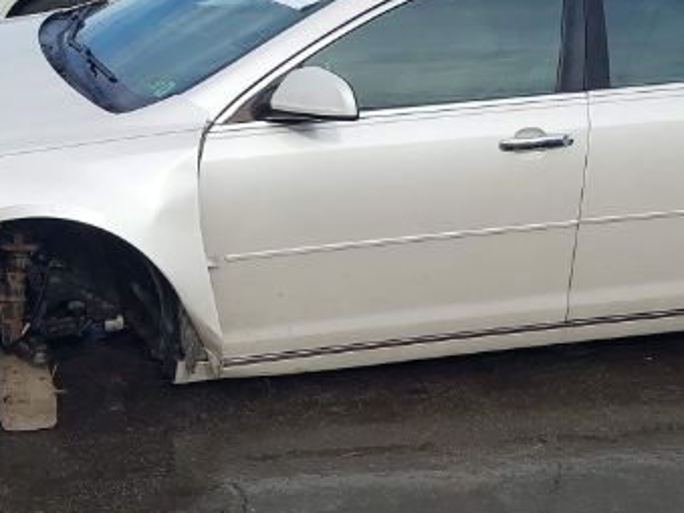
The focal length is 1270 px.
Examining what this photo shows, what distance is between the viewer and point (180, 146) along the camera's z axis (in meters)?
3.66

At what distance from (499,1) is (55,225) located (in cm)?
153

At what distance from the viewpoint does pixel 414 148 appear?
12.4 feet

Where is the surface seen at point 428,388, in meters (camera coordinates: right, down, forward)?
(0.29, 0.44, 4.34)

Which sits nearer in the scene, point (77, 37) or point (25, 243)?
point (25, 243)

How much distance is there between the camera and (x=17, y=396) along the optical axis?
400 centimetres

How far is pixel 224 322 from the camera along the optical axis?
3.80m

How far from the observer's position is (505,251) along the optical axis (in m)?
3.94

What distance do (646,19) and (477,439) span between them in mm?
1475

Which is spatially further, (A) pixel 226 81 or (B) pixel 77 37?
(B) pixel 77 37

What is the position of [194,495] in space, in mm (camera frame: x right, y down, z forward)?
(-405, 657, 3673)

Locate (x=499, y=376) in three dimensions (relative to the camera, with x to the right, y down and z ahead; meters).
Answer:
(0.54, 0.41, 4.43)

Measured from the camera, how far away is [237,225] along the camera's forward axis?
3.70m

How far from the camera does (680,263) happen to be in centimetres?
418

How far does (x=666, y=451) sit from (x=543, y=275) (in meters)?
0.66

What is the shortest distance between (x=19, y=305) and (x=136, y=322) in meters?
0.35

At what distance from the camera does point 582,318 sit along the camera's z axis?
416 cm

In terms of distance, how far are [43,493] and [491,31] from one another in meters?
1.90

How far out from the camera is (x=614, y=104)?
157 inches

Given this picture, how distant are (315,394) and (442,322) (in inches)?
21.4
